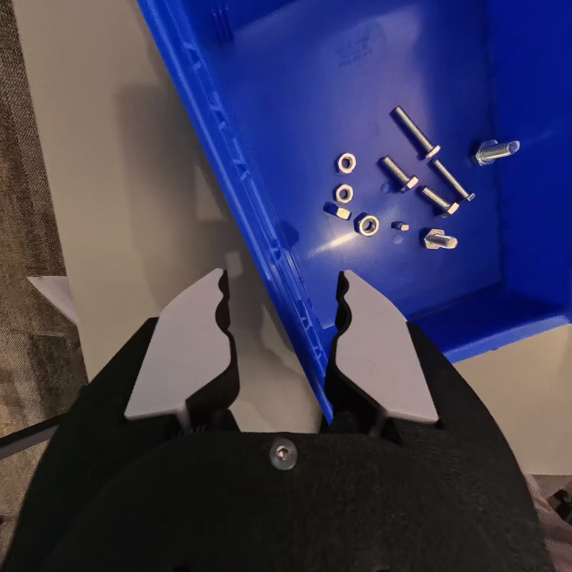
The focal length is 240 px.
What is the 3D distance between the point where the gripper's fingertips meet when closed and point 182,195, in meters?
0.111

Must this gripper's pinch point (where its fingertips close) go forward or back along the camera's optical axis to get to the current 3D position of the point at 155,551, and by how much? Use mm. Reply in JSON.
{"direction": "back", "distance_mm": 107}

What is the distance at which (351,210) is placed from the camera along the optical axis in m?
0.199

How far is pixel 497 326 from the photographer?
0.655ft

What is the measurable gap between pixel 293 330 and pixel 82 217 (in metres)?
0.190

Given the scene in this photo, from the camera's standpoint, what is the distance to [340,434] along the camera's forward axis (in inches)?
2.09

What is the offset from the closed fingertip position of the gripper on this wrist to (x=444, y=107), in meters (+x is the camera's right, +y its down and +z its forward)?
(0.118, -0.125, 0.034)

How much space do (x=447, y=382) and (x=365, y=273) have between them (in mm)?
157

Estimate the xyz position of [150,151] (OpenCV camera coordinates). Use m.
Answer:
(-0.100, -0.100, 0.177)

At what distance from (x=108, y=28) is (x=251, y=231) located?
0.175 meters

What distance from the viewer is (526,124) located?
0.549ft

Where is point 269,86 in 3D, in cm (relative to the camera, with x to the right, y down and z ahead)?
(-1.2, -13.9, 16.7)

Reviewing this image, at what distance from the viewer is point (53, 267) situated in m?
0.914

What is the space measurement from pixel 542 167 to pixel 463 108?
7.0 centimetres

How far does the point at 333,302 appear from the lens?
0.227 m

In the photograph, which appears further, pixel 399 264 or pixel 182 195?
pixel 399 264

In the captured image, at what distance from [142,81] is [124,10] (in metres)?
0.036

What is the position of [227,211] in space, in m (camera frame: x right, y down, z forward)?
(-0.048, -0.060, 0.195)

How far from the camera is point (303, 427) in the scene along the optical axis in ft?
0.915

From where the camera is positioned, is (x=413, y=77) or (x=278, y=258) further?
(x=413, y=77)

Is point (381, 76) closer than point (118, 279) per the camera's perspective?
Yes

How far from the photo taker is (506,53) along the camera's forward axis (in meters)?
0.161

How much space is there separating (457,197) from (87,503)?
0.265 m

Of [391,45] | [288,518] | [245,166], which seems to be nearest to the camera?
[288,518]

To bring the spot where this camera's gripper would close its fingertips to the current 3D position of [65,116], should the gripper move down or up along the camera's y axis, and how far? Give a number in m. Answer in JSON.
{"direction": "up", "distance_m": 0.109}

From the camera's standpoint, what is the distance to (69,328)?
39.52 inches

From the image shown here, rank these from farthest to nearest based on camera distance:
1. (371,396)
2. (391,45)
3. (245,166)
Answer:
(391,45), (245,166), (371,396)
